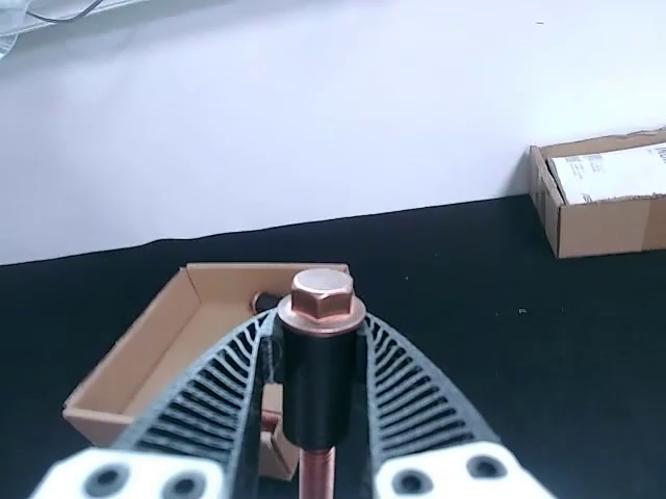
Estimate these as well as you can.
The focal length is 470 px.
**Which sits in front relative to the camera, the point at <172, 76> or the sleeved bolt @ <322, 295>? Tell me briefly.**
That's the sleeved bolt @ <322, 295>.

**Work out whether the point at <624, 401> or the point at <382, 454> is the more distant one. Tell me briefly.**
The point at <624, 401> is further away.

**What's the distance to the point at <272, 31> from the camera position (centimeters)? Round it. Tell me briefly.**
41 cm, roughly.

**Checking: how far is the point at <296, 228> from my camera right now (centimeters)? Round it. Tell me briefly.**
I'd say 52 cm.

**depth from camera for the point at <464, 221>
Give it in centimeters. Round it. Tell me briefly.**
Estimated at 46 cm.

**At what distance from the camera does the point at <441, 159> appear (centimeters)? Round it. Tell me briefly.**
That's 47 cm.

